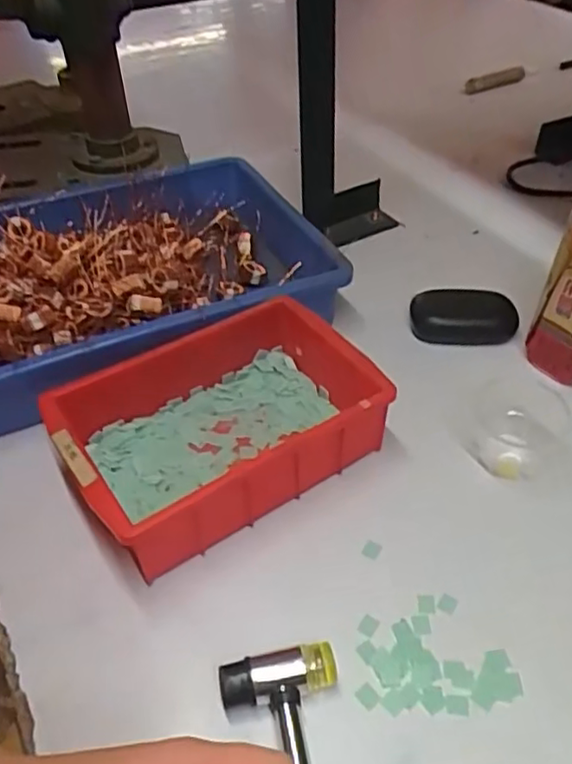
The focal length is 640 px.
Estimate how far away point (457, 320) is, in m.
0.543
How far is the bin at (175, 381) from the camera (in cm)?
43.9
